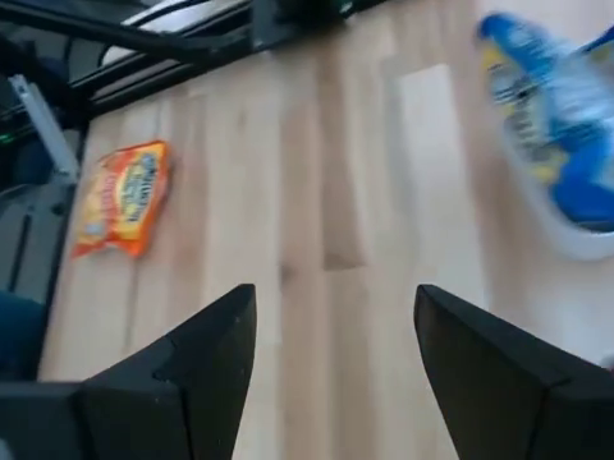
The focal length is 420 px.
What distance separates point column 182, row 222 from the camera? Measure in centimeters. The camera is 45.9cm from point column 182, row 222.
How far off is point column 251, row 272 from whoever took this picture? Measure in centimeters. The depth is 39.8cm.
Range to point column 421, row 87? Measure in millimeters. About 387mm.
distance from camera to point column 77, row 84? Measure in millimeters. Estimated at 580mm.
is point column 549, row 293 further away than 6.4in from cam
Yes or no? yes
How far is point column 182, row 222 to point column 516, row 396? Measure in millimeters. I get 431mm.
